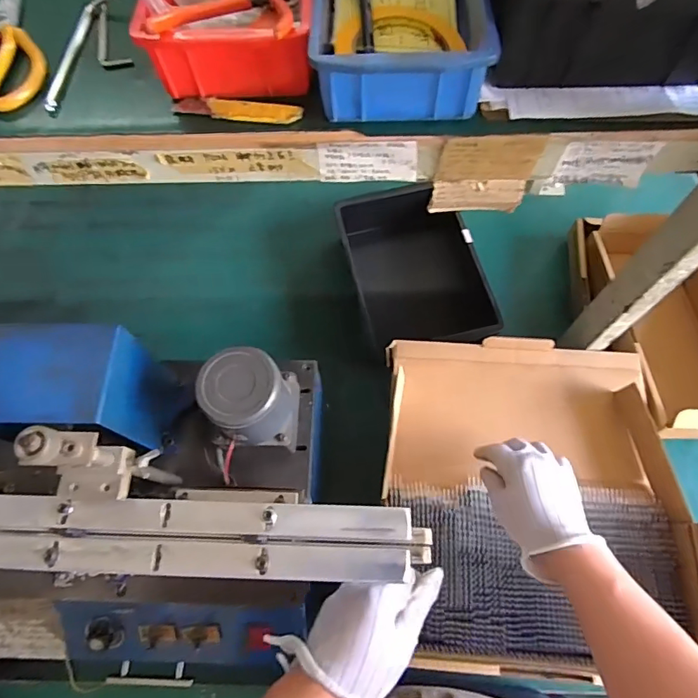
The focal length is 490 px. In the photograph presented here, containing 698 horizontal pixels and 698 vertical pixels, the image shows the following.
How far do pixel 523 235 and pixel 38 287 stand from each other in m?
0.893

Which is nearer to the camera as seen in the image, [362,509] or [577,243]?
[362,509]

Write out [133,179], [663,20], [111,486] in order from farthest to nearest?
[133,179]
[111,486]
[663,20]

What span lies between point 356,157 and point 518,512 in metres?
0.362

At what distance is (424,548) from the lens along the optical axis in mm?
400

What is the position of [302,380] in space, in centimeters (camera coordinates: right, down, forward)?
(-5.4, 3.6, 58.4)

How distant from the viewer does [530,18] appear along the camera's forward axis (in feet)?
1.089

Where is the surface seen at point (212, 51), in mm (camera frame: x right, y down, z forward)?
(-105, -229, 373)

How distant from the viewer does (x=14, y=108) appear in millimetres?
416

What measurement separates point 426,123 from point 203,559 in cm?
39.1

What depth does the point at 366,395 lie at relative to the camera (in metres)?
0.725

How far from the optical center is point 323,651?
39.6 centimetres

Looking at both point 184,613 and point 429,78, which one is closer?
point 429,78

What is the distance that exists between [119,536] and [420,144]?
1.324 feet

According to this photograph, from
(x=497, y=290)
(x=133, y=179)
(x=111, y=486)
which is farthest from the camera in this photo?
(x=497, y=290)

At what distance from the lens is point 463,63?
0.339 m

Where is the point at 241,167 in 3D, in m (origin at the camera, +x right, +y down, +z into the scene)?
(-0.094, -0.160, 0.428)

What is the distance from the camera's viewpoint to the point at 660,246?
0.499 m

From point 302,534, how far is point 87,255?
0.777 m

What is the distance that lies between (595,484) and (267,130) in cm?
54.2

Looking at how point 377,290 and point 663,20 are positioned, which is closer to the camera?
point 663,20

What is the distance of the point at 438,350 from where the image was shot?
25.98 inches

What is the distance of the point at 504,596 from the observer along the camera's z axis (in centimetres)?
52.7
